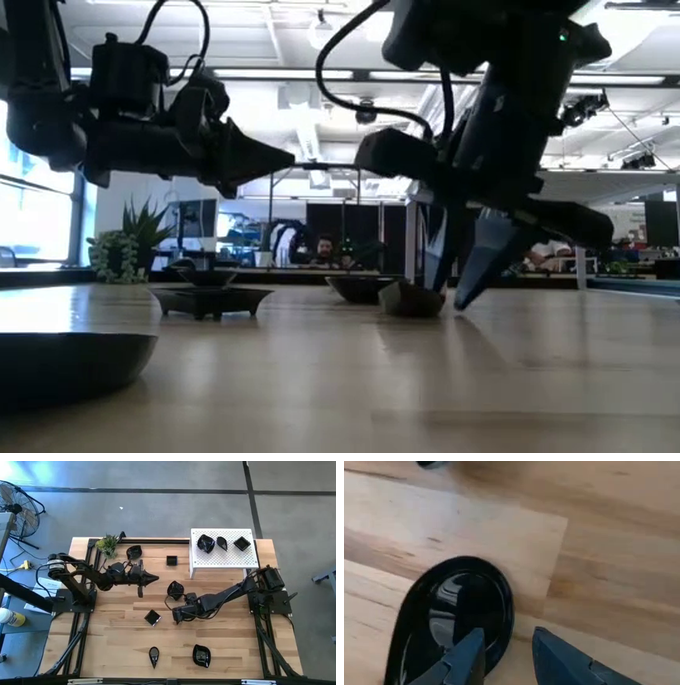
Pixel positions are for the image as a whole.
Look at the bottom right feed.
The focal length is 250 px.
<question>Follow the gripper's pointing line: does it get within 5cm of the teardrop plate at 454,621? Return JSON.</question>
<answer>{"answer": true}</answer>
